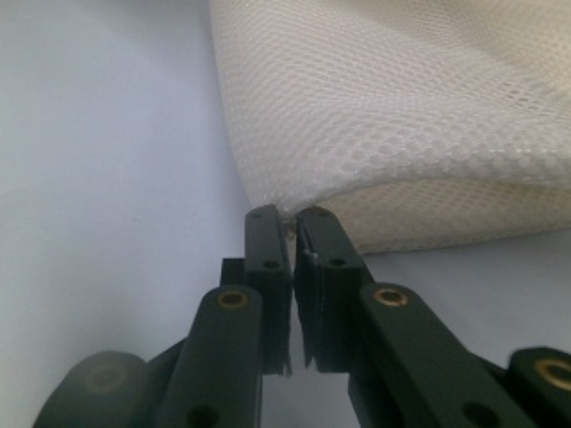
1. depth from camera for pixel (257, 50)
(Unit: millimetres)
163
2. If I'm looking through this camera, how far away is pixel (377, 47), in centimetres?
16.9
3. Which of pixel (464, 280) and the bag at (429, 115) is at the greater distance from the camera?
pixel (464, 280)
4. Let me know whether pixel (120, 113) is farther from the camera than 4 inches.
yes
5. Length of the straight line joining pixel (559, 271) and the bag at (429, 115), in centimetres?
8.8
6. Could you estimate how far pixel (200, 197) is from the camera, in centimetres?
14.8
